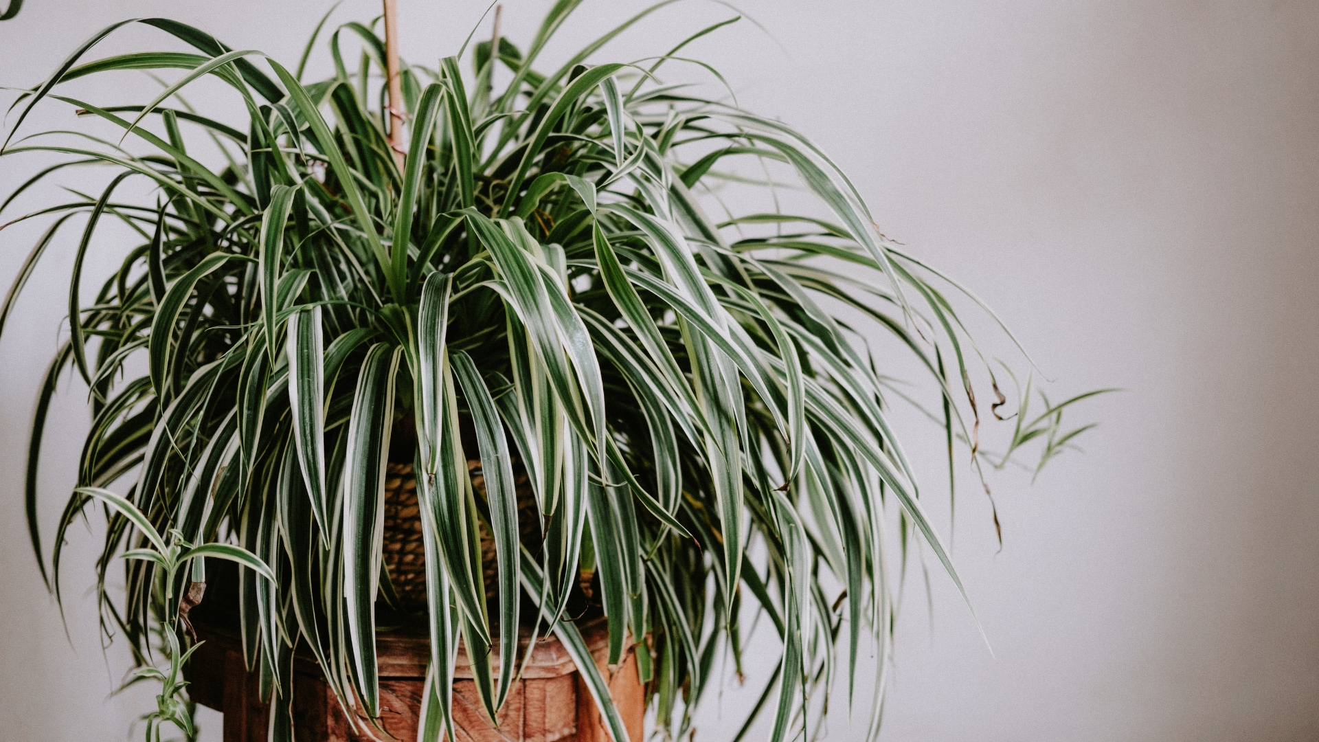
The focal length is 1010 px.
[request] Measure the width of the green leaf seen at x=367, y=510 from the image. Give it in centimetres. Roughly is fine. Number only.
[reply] 2
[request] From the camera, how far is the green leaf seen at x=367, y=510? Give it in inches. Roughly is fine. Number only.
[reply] 23
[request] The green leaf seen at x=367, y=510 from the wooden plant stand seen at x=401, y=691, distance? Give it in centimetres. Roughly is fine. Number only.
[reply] 13
